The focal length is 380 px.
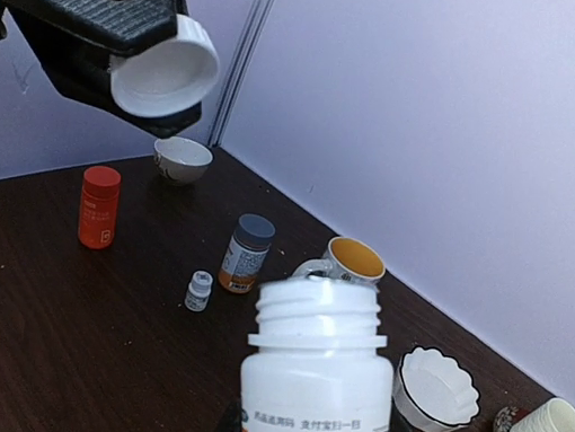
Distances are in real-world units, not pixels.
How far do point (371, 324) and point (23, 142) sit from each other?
73.1 centimetres

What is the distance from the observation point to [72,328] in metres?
0.382

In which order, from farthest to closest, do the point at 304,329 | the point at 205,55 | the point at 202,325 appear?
the point at 202,325
the point at 205,55
the point at 304,329

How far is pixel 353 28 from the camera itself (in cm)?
72.8

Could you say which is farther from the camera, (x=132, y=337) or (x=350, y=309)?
(x=132, y=337)

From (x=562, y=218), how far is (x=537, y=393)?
33.9 centimetres

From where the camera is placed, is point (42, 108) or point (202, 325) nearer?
point (202, 325)

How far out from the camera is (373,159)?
2.492 ft

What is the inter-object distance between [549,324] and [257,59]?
0.874 m

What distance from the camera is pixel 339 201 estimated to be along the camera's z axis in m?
0.822

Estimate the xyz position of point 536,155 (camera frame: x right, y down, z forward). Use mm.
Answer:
(441, -110, 576)

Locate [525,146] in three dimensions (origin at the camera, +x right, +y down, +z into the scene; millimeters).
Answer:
(424, -126, 584)

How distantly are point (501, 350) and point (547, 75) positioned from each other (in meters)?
0.545

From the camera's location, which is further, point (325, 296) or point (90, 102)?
point (90, 102)

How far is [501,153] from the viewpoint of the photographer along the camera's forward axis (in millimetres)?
613

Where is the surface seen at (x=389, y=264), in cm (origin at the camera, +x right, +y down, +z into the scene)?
(21.4, 10.2, 78.1)

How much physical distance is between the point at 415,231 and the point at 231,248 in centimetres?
40.0

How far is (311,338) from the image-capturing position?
0.065 m

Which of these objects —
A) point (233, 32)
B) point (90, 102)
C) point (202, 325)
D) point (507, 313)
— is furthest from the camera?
point (233, 32)

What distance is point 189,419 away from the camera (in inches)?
13.88

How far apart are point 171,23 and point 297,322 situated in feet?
0.233

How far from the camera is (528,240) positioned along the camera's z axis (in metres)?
0.609

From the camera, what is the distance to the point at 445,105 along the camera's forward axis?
65.6 centimetres
